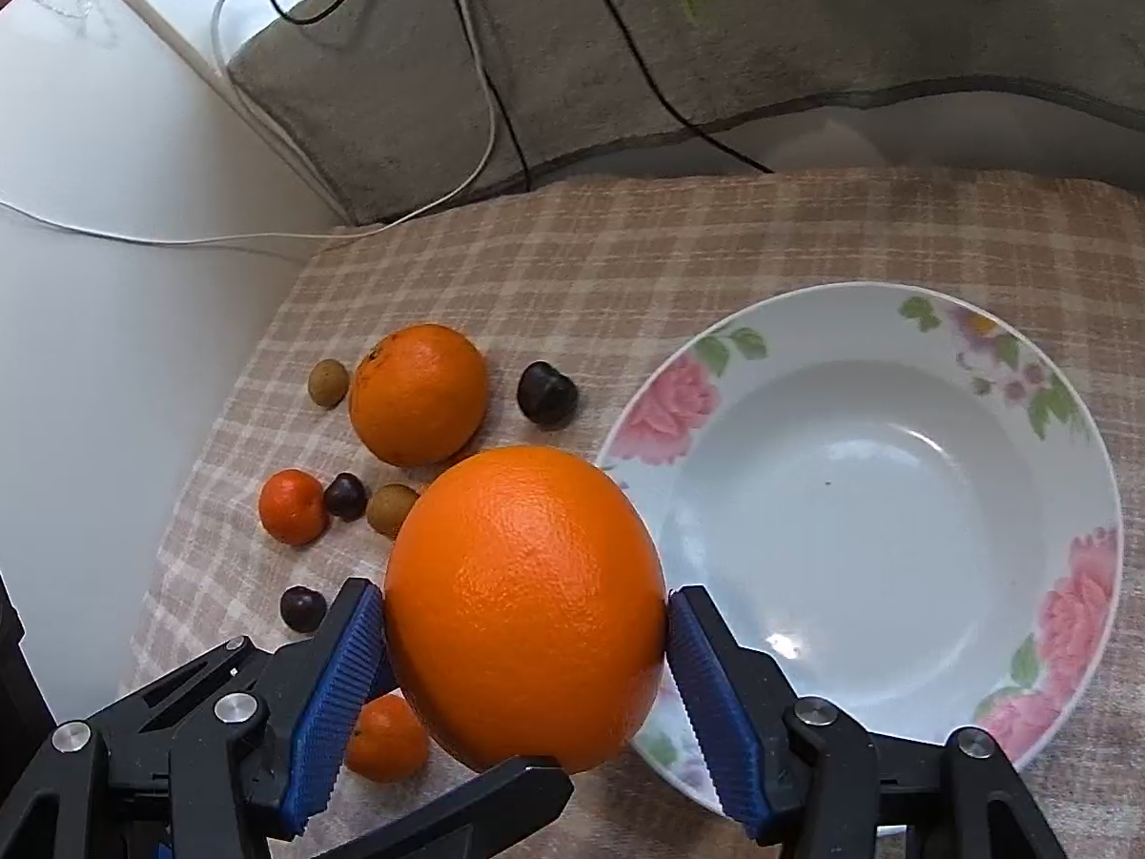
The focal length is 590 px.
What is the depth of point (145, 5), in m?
0.31
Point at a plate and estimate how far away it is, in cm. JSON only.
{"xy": [888, 490], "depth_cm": 17.1}
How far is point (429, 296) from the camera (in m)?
0.37
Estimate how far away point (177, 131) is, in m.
0.38
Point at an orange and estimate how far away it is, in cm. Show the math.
Position in the image: (421, 387)
Opposite edges: (371, 452), (467, 340)
Apparent size = √((467 - 371)² + (452 - 340)²) = 148 px
Physical size ≈ 7.0 cm
Distance = focal length × physical size / apparent size = 590 × 7.0 / 148 = 27.9 cm
